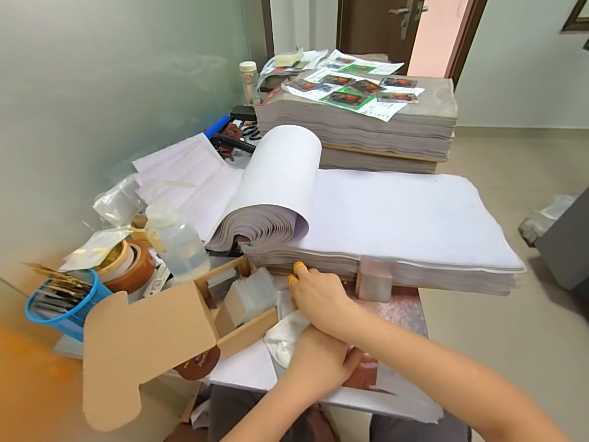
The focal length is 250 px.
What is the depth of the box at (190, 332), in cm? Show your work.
Endpoints: (82, 379), (256, 269)
Physical size ≈ 32.0 cm
Size in the image = sqrt((256 - 82)^2 + (379 - 269)^2) = 206 px
Depth = focal length * physical size / size in the image = 250 * 32.0 / 206 = 38.8 cm
